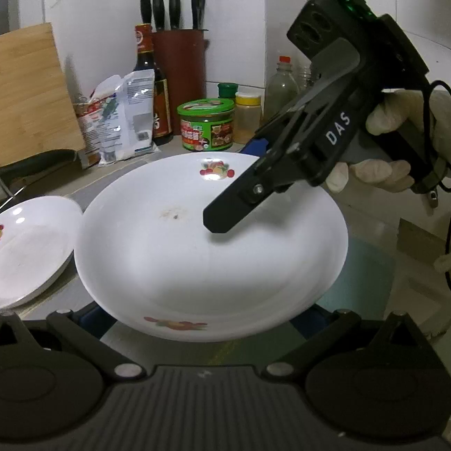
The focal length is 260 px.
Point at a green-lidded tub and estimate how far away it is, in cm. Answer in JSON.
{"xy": [207, 125], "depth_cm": 41.2}
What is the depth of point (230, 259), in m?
0.171
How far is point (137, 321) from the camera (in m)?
0.107
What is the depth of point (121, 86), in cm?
37.3
